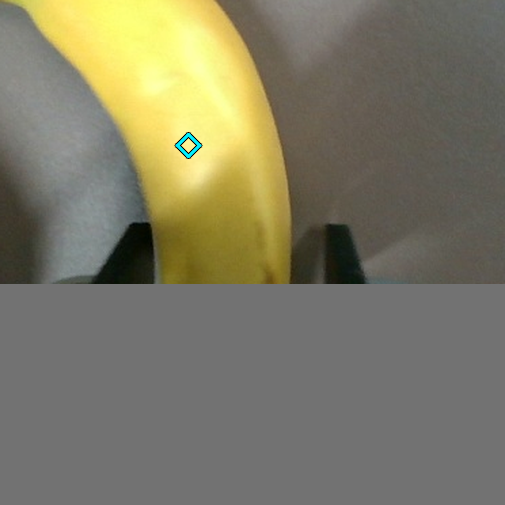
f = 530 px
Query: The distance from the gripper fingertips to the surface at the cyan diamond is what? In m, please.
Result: I'd put it at 0.061m.
